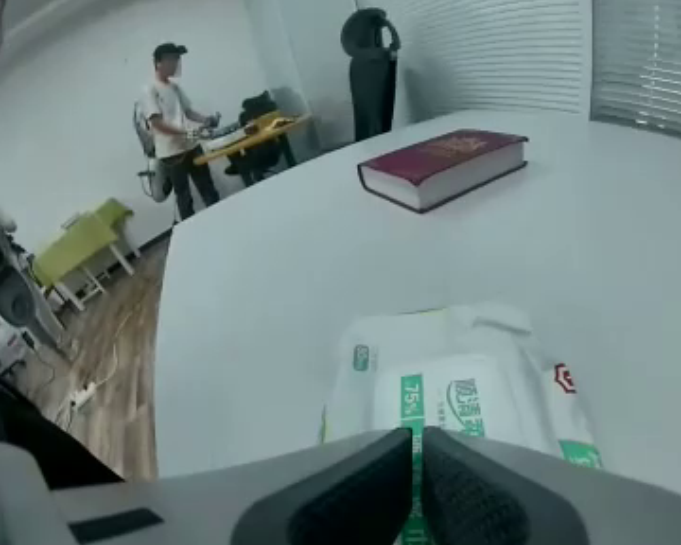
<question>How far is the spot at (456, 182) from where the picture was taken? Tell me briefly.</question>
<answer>In camera coordinates, the spot at (456, 182) has a depth of 33.1 cm.</answer>
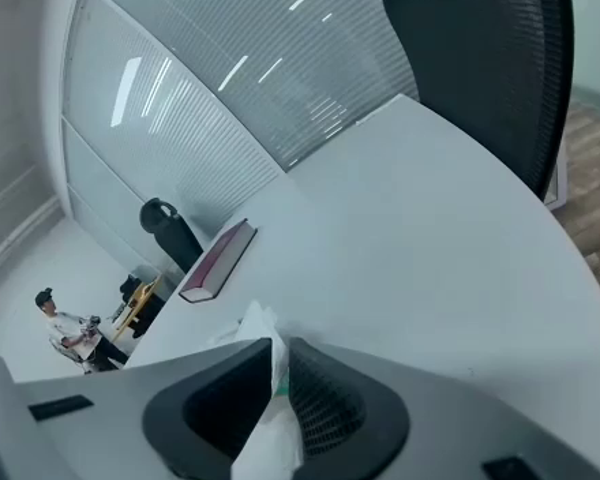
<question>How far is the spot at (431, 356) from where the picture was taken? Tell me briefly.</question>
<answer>In camera coordinates, the spot at (431, 356) has a depth of 10.0 cm.</answer>
